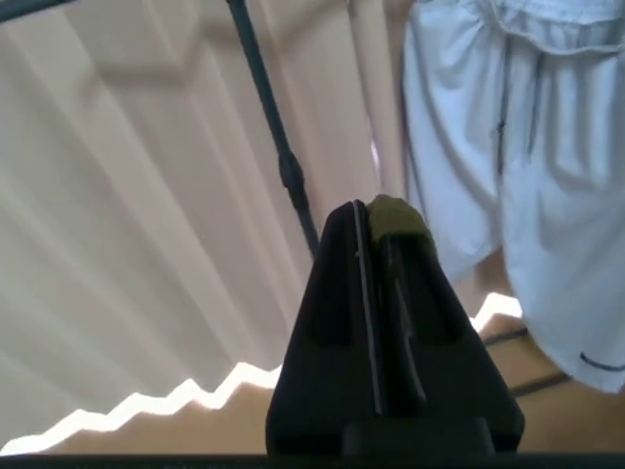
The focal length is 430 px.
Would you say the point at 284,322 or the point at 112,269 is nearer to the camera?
the point at 112,269

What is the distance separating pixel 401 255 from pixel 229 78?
64.5 cm

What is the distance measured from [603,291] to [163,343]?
1010 mm

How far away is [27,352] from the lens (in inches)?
42.81

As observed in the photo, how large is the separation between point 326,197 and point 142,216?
38.0 centimetres

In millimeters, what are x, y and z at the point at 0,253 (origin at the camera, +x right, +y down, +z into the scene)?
(-612, 37, 861)

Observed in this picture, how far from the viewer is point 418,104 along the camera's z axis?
74.4 centimetres

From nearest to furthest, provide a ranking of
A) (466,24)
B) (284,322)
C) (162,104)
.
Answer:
(466,24) → (162,104) → (284,322)

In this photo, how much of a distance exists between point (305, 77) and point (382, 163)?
220 mm

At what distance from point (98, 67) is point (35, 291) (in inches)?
21.99

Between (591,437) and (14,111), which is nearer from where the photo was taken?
(14,111)

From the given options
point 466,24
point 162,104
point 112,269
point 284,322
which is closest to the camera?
point 466,24

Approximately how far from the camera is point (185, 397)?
1362 mm

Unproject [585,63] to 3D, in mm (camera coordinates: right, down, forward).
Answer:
(336, -212, 505)

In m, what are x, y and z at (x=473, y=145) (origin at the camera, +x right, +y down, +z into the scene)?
(0.279, -0.156, 0.729)

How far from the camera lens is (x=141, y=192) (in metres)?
0.813

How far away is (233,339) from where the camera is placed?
3.918 feet

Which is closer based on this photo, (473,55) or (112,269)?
(473,55)

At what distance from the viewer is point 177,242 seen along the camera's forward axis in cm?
90.7

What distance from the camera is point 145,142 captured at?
0.721 metres

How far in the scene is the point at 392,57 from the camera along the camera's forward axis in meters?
0.683

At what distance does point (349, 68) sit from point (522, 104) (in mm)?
275

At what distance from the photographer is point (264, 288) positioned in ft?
3.588
